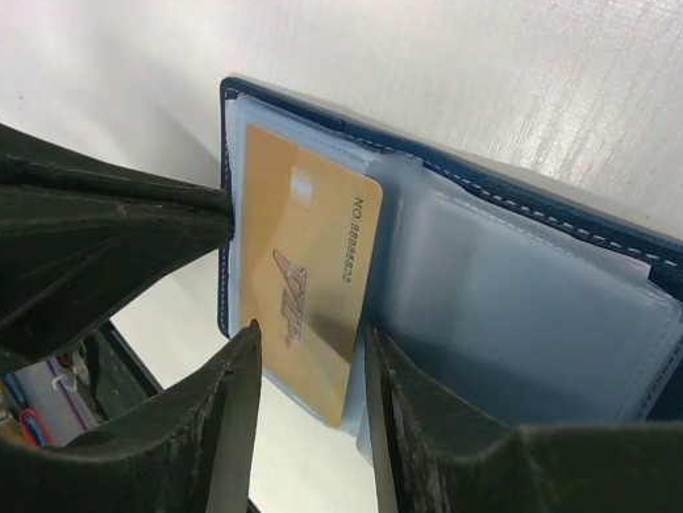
Prompt: Tell me by how much pixel <312, 430> is farther from the camera than pixel <512, 234>. Give it in inches. Leave out the unit.
Response: 3.7

Prompt: For this image, determine the depth of pixel <158, 134>. Give it in inches. Leave out the unit.
Response: 8.5

Prompt: Pixel <427, 401> — depth in inches? Leave out the unit.
Response: 3.5

Prompt: Tell me how far into the scene pixel <236, 492> sits, measured from the camera. Give it in inches. Leave out the unit.
Response: 4.3

Prompt: distance from pixel <512, 234> to pixel <312, 430> in inches? Leave out the unit.
Response: 5.0

